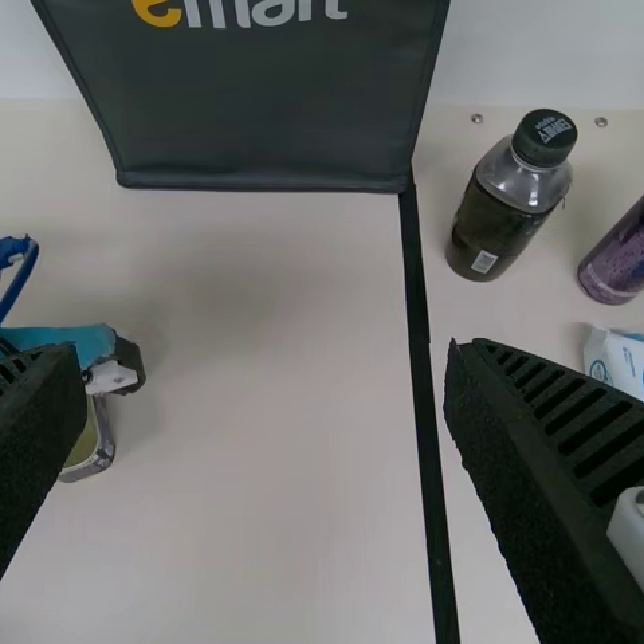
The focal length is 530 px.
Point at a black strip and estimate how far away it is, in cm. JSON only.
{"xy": [443, 596], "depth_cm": 39.0}
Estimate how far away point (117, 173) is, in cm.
54.1
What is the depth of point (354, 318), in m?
0.49
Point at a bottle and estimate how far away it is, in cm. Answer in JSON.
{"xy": [521, 180], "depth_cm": 39.4}
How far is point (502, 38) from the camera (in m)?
0.54
